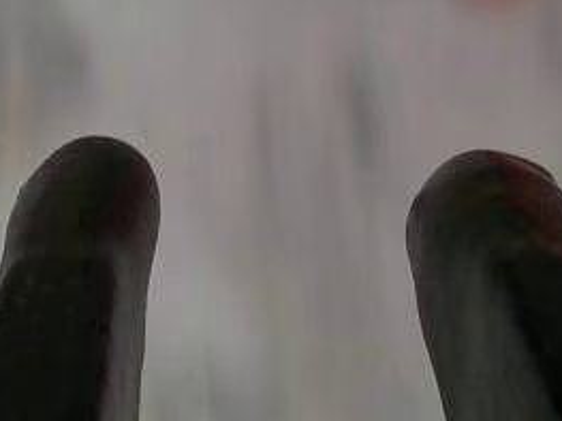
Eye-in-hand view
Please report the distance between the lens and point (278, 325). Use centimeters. Roughly 69.7 centimeters.
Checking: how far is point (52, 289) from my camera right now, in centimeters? Roughly 7.0 centimeters.
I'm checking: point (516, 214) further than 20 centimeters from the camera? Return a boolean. False
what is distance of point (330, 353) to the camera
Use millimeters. Roughly 688 millimeters.
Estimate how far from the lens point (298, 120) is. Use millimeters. Roughly 755 millimeters.
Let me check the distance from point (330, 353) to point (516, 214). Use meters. Roughly 0.613 meters.
